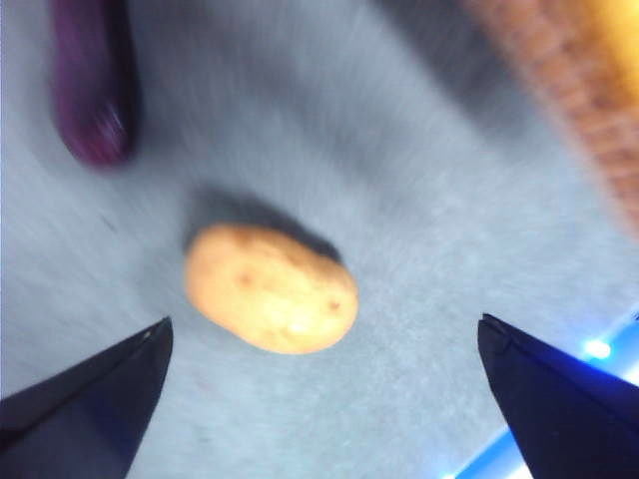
**Depth-wise, which is further back, the smooth round potato at pixel column 271, row 289 or pixel column 600, row 463?**
smooth round potato at pixel column 271, row 289

**Pixel column 533, row 142 or pixel column 593, row 429, farther from camera?**
pixel column 533, row 142

**How far is pixel column 400, row 412 from where the picture was taken (centimeters)? Just the number.**
27.7

